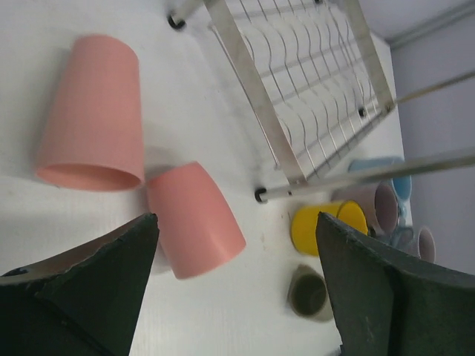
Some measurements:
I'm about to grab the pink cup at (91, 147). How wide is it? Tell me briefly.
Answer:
Roughly 0.072 meters.
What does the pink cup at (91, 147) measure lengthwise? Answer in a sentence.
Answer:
I'd guess 0.139 meters.
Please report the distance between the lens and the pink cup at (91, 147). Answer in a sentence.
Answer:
The pink cup at (91, 147) sits about 0.219 meters away.
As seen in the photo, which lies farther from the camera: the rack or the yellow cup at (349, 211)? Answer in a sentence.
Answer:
That would be the rack.
